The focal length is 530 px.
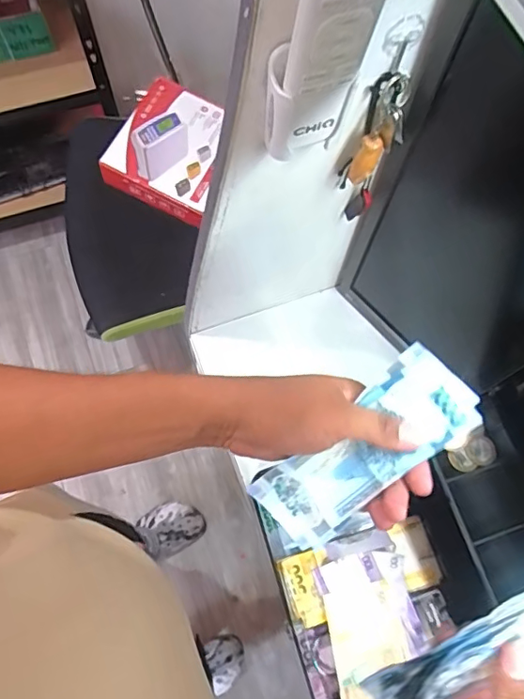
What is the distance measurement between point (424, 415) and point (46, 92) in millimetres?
1148

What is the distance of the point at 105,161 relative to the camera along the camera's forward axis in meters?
1.009

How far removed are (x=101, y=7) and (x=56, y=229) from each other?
0.583m

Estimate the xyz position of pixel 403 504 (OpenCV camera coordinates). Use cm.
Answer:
(9.4, 10.3, 35.3)

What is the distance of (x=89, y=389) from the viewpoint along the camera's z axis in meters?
0.354

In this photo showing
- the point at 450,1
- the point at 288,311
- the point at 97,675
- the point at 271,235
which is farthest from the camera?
the point at 288,311

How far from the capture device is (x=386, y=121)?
37.8 cm

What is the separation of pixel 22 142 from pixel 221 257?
1157 millimetres

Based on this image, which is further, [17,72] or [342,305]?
[17,72]

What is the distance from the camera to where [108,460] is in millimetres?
365

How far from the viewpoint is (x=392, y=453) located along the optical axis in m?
0.370

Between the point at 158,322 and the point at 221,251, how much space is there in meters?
0.534

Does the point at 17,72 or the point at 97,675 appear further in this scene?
the point at 17,72

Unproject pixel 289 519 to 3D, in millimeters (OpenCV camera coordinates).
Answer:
(20, 124, 389)

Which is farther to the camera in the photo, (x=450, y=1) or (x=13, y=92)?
(x=13, y=92)

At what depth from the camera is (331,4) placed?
25.6 cm

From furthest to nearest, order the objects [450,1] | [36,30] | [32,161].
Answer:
1. [32,161]
2. [36,30]
3. [450,1]

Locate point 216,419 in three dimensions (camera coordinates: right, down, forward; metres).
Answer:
(-0.030, 0.046, 0.350)

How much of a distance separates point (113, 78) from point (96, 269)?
0.516 m

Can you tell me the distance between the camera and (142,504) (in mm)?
1285

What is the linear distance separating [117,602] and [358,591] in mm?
310

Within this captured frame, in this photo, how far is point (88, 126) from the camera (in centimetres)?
133.4

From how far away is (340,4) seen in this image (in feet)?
0.843
